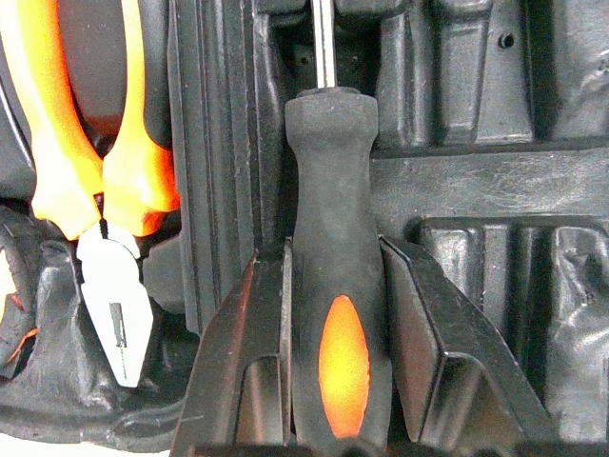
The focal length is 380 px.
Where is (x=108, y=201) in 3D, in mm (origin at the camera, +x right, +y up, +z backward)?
(-54, 8, -101)

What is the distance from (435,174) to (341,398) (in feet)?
0.186

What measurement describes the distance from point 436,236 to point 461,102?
0.032 meters

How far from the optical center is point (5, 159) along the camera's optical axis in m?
0.111

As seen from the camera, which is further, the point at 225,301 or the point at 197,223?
the point at 197,223

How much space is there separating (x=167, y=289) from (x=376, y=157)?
0.216 ft

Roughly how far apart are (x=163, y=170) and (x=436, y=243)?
72mm

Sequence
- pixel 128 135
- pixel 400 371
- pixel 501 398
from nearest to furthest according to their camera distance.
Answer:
pixel 501 398 < pixel 400 371 < pixel 128 135

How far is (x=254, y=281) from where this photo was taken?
0.077 metres

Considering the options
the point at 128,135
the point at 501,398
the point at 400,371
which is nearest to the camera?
the point at 501,398

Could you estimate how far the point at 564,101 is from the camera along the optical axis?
8.0 cm

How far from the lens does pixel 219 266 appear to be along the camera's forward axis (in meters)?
0.095

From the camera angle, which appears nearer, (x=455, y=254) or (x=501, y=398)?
(x=501, y=398)

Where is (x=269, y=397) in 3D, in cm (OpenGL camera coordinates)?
(-0.6, -2.7, -6.0)

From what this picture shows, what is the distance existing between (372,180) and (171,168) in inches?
2.11

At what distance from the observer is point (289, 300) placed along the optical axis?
7.2cm

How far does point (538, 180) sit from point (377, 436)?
69 millimetres

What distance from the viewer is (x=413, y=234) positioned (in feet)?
0.312

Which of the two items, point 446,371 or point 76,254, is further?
point 76,254

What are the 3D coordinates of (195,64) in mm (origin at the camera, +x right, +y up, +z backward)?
(-26, 39, -87)

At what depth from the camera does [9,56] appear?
3.88 inches

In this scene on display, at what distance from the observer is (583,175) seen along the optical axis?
8.5 cm

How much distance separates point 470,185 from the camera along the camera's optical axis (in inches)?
3.56
